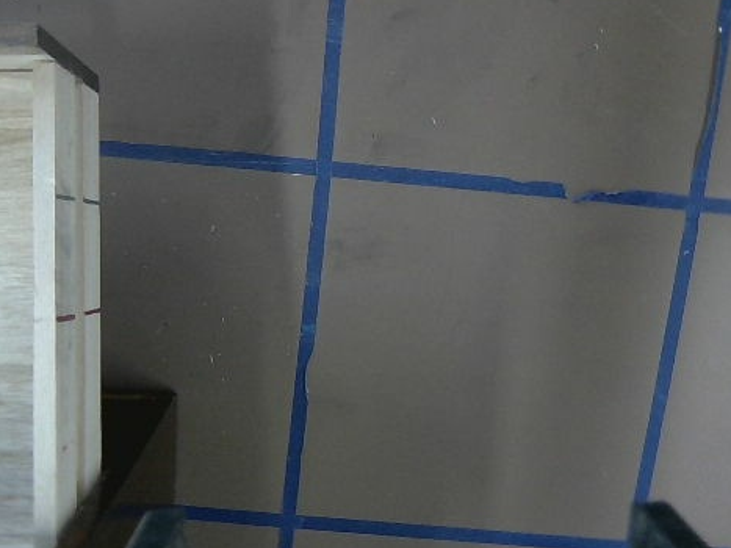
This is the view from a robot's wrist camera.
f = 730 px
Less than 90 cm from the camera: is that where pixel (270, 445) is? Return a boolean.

True

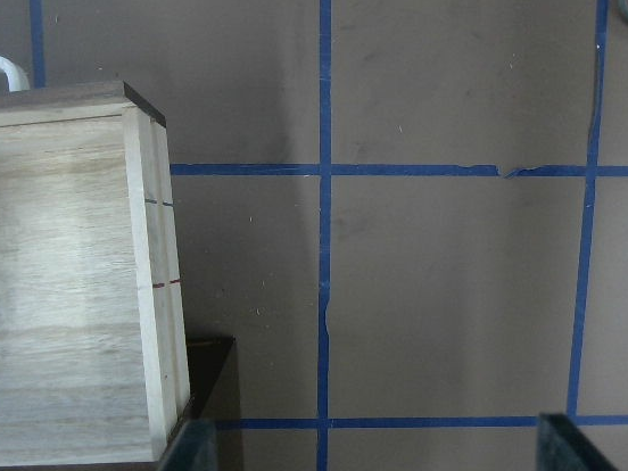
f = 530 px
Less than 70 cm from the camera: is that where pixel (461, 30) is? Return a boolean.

True

